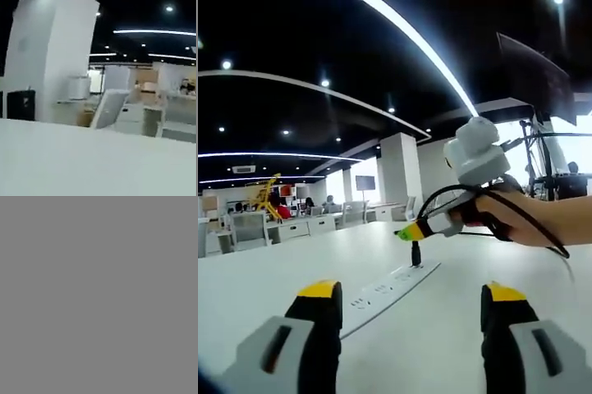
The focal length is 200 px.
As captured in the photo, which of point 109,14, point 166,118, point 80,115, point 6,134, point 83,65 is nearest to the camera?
point 6,134

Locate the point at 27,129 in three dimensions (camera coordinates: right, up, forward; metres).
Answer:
(-0.298, -0.107, 0.799)

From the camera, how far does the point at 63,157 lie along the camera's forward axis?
46.7cm

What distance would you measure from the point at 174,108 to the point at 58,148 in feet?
5.275

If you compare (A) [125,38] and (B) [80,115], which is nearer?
(B) [80,115]

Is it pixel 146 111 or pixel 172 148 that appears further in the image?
pixel 146 111

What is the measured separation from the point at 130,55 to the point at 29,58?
3.603 meters

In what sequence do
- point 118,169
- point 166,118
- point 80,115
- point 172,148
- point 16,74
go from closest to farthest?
1. point 118,169
2. point 172,148
3. point 80,115
4. point 166,118
5. point 16,74

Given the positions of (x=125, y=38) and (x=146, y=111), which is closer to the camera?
(x=146, y=111)

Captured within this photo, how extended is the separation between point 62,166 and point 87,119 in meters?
1.009

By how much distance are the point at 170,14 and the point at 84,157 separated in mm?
4472

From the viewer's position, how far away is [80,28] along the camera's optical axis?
3.202 metres

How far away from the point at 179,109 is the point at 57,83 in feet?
5.898

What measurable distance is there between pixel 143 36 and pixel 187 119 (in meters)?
4.301

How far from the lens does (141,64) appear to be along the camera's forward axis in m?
5.714

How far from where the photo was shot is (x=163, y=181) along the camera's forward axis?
0.334 metres

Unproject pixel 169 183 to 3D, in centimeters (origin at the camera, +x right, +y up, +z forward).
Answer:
(12.9, -15.7, 32.6)

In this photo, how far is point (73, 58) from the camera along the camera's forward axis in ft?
10.372

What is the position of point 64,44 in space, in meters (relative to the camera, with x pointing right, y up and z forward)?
(-0.546, 0.816, 2.948)

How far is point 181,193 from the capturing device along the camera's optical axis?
11.26 inches

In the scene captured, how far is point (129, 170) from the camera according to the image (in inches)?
15.51

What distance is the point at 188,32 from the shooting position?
457.3 cm

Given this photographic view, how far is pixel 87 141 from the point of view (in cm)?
61.6
